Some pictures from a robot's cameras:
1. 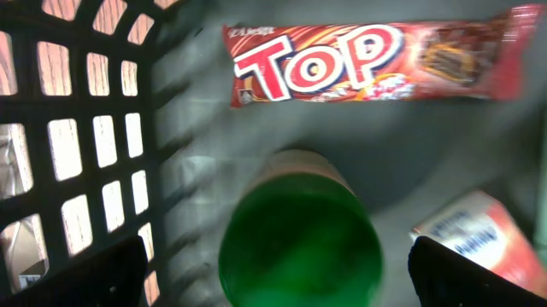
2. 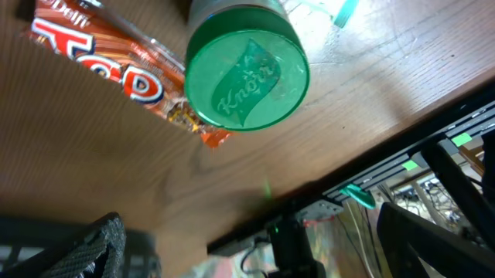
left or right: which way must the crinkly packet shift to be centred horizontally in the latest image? right
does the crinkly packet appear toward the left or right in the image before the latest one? right
